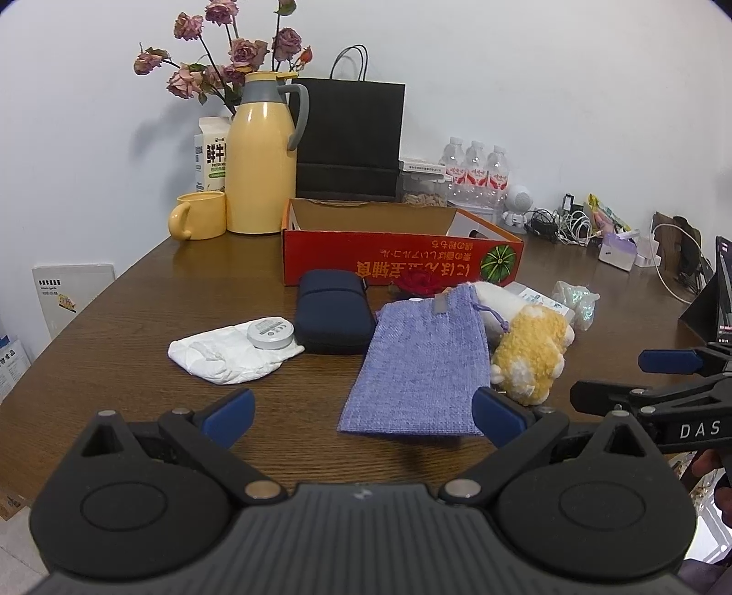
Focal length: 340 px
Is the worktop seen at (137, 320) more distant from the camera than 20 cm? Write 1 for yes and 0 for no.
1
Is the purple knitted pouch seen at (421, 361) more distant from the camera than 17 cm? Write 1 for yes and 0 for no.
1
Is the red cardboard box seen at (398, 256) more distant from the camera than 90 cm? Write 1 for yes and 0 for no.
0
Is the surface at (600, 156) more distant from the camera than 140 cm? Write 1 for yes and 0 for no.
0
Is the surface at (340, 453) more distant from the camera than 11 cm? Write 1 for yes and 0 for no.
1
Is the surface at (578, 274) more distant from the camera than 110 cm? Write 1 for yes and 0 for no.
0
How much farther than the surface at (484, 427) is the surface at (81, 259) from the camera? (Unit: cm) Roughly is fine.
Just about 68 cm.
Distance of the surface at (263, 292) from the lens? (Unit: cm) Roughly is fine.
39 cm, roughly.
